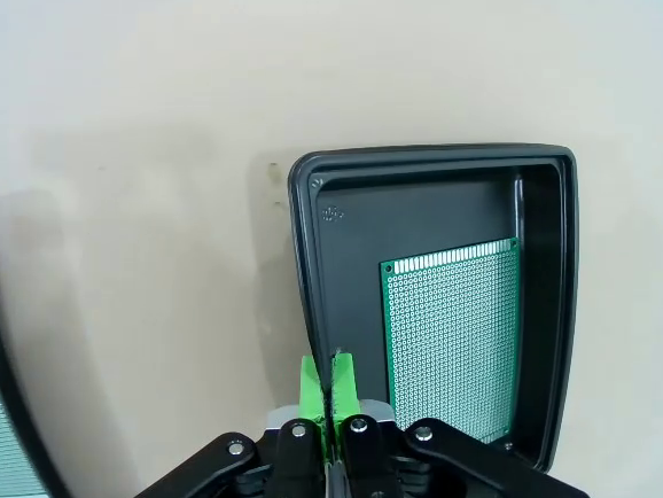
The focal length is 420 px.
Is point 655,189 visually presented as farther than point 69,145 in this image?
Yes

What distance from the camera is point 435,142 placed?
18.4 cm

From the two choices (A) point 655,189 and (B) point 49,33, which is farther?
(A) point 655,189

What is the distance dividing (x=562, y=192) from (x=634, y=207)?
12.6 cm

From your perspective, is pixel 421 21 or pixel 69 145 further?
pixel 421 21

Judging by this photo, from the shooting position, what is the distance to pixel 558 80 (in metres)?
0.201

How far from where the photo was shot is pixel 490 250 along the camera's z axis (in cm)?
18.0

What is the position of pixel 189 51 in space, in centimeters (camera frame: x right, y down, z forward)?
(-5.8, -8.1, 15.0)

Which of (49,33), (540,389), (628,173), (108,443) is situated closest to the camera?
(49,33)

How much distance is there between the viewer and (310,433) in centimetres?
10.4

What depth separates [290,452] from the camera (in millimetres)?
95

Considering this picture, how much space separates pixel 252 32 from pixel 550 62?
0.165 meters

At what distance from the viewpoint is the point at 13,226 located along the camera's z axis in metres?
0.137

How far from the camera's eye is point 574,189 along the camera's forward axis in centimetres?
16.1

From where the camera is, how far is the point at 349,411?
0.116 m

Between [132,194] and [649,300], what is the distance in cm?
33.9

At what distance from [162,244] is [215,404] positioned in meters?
0.073

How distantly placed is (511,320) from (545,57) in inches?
5.85

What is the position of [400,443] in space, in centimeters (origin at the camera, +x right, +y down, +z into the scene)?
(1.8, 5.0, 9.8)

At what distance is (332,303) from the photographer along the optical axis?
0.162 meters

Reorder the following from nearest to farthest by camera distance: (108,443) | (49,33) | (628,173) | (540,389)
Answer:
(49,33)
(108,443)
(540,389)
(628,173)

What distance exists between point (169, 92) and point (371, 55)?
0.088 m

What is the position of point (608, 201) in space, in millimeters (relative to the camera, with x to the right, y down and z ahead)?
(175, -31, 221)
